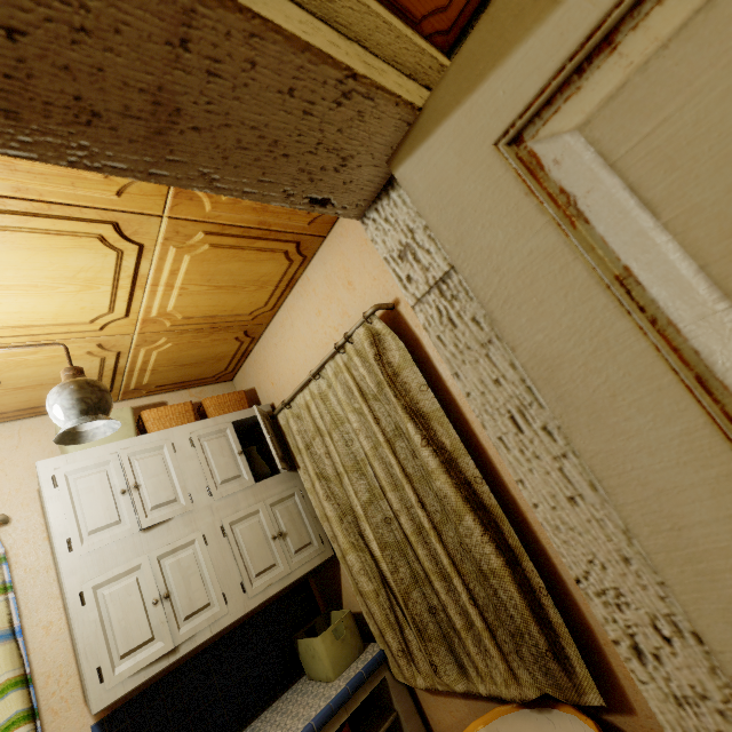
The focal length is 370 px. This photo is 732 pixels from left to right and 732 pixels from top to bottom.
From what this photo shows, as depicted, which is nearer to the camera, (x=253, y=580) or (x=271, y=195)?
(x=271, y=195)

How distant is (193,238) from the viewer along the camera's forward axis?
1.62 m

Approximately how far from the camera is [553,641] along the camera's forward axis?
135 cm

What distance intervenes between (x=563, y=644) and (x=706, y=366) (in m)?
1.41

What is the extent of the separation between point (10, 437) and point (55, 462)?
63 cm

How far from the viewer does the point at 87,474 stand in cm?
188

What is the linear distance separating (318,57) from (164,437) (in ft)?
7.26

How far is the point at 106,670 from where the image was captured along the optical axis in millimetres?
1561

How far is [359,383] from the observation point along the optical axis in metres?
1.87

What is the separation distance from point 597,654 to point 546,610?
9.8 inches

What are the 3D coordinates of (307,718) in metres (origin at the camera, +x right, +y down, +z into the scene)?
(-0.29, 1.72, 1.78)

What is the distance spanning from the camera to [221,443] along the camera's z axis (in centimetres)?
233

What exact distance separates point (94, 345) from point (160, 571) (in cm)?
121

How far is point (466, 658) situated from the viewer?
5.45 feet

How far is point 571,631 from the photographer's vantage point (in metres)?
1.41

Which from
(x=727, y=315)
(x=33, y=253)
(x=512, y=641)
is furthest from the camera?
(x=512, y=641)

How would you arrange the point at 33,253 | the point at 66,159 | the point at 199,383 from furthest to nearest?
the point at 199,383 > the point at 33,253 > the point at 66,159

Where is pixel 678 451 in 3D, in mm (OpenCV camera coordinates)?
(353, 96, 413)

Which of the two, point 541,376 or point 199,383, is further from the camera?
point 199,383

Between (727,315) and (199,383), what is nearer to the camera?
(727,315)

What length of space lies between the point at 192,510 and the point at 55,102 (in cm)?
211

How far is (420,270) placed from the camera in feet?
2.15

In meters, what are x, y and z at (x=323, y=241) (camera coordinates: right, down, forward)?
(-0.24, -0.70, 2.07)
